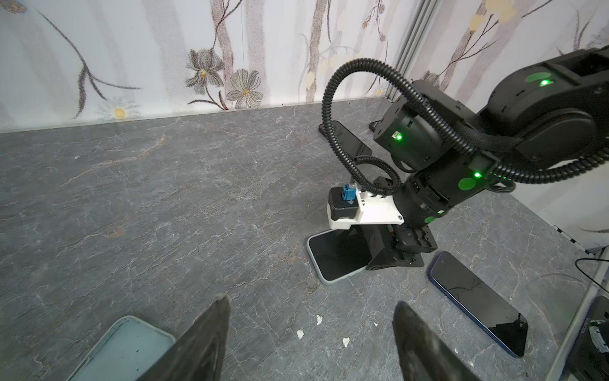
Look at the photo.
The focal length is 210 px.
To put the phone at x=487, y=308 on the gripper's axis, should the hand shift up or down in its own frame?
down
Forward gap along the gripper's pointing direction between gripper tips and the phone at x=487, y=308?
15.2 centimeters
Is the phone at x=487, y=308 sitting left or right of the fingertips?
right
